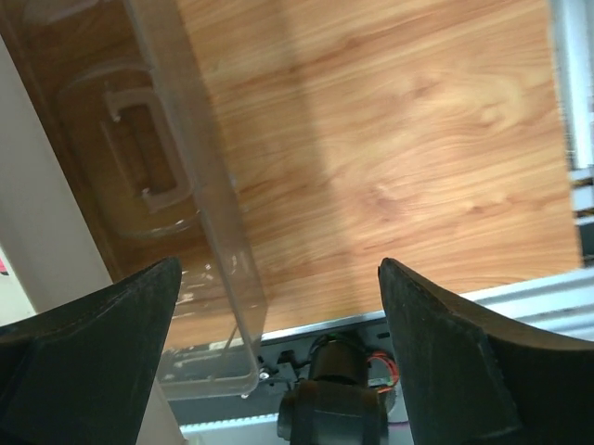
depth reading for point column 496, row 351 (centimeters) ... 6.5
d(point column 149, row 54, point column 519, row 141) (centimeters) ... 33.9
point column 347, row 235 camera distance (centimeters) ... 36.1
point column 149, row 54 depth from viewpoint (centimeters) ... 33.1
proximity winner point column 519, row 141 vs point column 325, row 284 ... point column 519, row 141
